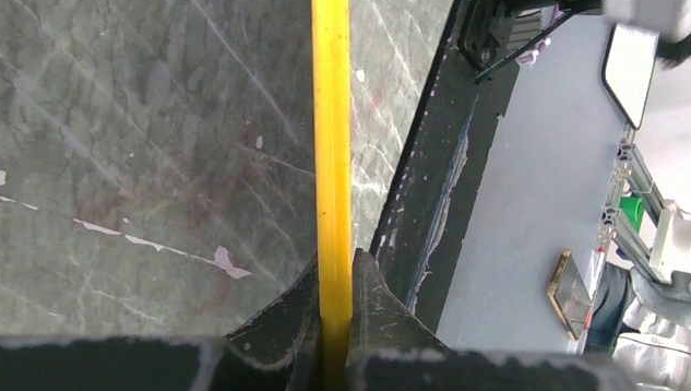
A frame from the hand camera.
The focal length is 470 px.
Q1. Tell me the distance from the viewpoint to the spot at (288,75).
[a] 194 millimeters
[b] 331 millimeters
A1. b

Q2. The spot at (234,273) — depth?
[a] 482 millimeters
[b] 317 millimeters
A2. b

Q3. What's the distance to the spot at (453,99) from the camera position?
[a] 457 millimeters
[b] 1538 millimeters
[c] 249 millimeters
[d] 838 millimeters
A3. a

